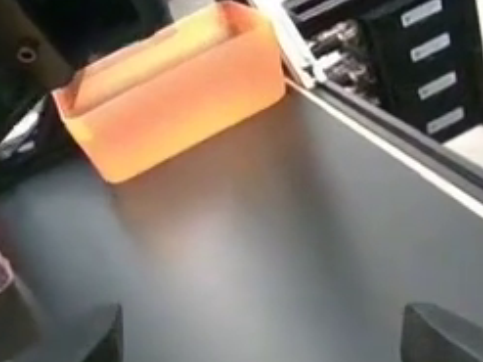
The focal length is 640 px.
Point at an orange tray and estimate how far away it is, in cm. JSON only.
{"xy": [186, 83], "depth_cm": 49.6}
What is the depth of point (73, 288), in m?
0.414
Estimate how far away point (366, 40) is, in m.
0.647
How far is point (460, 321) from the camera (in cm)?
9.5
